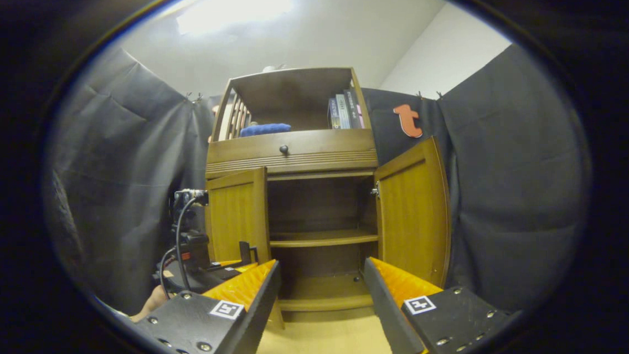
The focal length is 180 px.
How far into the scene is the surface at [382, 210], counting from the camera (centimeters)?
45.4 cm
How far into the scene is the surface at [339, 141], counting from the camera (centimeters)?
53.8 cm
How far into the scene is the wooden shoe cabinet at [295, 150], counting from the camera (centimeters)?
52.8 cm
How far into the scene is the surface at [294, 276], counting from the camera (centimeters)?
75.9 cm
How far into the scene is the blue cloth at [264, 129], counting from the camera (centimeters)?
57.8 cm
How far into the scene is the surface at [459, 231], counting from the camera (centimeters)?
77.7 cm
